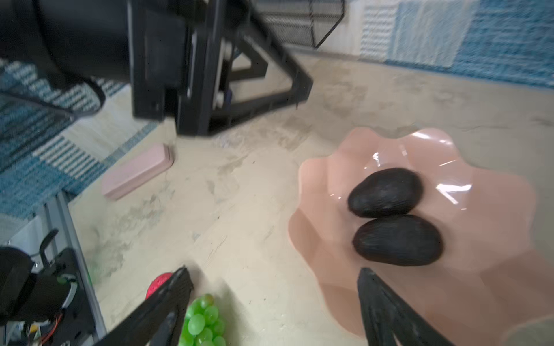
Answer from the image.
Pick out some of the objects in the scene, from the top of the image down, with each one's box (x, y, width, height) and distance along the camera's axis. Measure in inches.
- pink scalloped bowl: [288, 128, 266, 217], 7.6 in
- pink case: [101, 144, 72, 56], 17.1 in
- dark avocado: [347, 168, 76, 50], 9.2 in
- dark avocado: [353, 215, 90, 51], 8.2 in
- green grape bunch: [179, 294, 48, 52], 8.7 in

